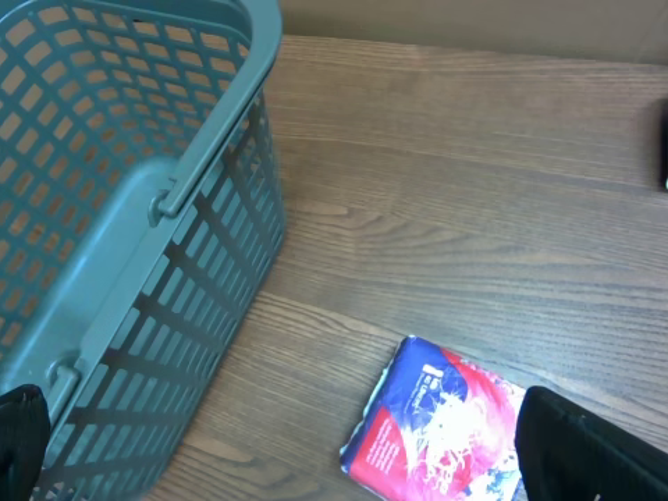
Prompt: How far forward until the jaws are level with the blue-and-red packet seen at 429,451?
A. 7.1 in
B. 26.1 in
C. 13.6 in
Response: A. 7.1 in

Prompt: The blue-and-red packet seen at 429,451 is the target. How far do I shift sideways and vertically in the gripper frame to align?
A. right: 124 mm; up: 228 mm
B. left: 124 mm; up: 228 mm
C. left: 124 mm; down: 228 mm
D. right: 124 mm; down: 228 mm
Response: D. right: 124 mm; down: 228 mm

